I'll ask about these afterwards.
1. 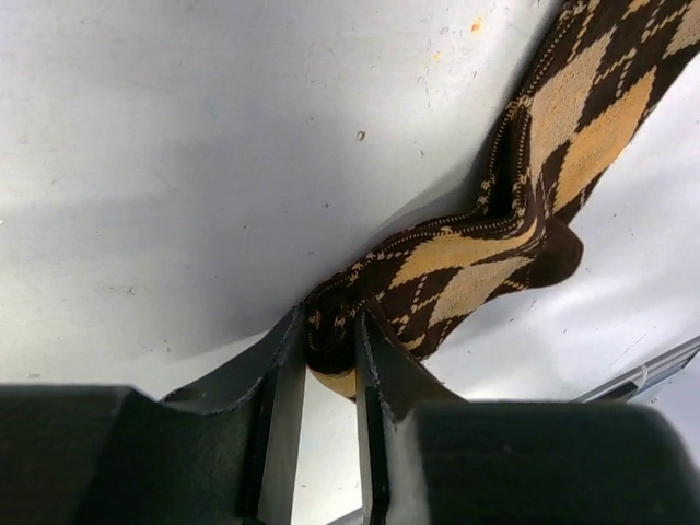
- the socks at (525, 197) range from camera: 14.2 centimetres
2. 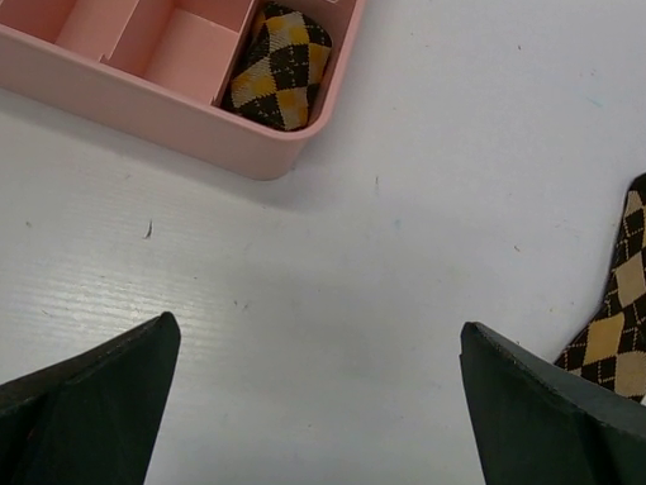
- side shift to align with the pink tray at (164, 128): left 10.3 centimetres
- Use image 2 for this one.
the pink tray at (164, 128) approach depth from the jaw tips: 17.7 centimetres
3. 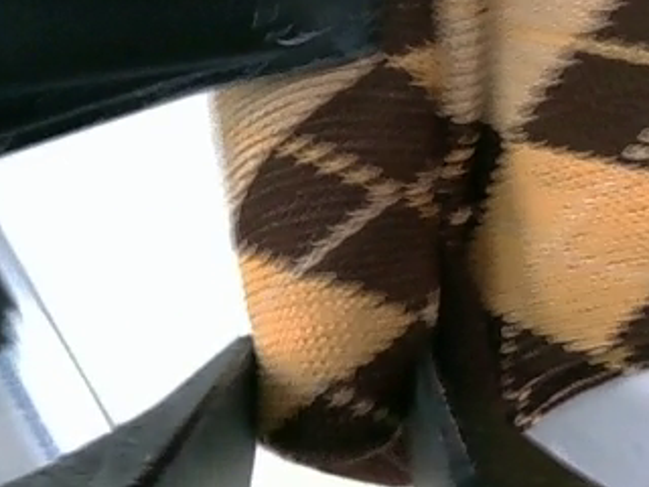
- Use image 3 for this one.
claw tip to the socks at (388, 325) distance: 2.8 centimetres
